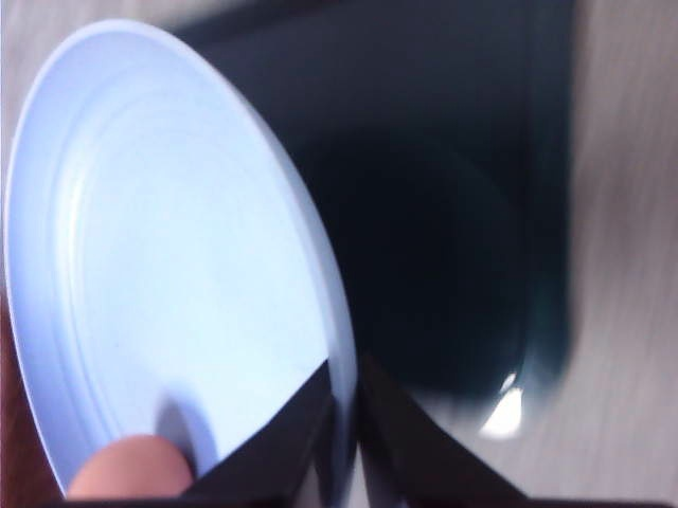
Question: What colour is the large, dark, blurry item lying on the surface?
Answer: It is a very dark green, almost black.

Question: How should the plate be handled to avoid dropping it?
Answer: Grip the rim firmly, move slowly.

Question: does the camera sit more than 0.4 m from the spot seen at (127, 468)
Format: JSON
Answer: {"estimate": false}

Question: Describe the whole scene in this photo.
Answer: A pale plate is tilted close to the camera on the left, with a rounded pinkish object at its lower edge. Behind it, a dark, blurry item with rounded corners lies on a greyish surface. Black gripper parts show at the bottom of the view.

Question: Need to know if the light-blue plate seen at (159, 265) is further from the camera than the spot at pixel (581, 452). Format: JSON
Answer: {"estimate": true}

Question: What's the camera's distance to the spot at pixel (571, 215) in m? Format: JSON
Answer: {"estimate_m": 0.145}

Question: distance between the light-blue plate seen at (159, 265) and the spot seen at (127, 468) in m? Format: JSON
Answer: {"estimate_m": 0.071}

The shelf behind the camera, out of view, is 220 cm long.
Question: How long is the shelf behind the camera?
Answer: The shelf is 220 cm long.

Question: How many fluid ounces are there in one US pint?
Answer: There are 16 US fluid ounces in one US pint.

